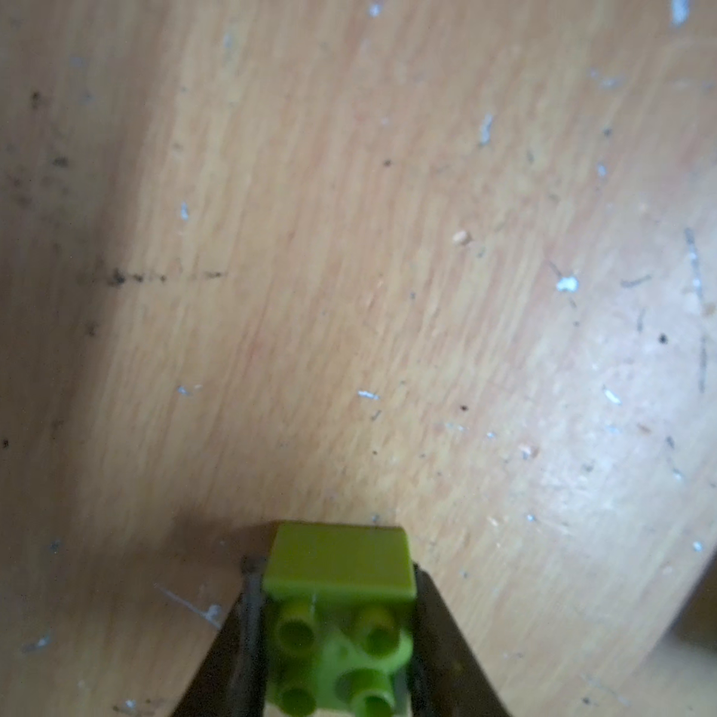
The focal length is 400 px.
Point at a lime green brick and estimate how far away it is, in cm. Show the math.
Location: (339, 562)
Opposite edges: (265, 619), (410, 619)
Size in pixels = 410 - 265 = 145 px
Actual size ≈ 2.9 cm
Depth = focal length · actual size / size in pixels = 400 · 2.9 / 145 = 8.0 cm
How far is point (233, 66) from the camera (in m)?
0.08
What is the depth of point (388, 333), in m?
0.09
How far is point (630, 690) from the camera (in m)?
0.10
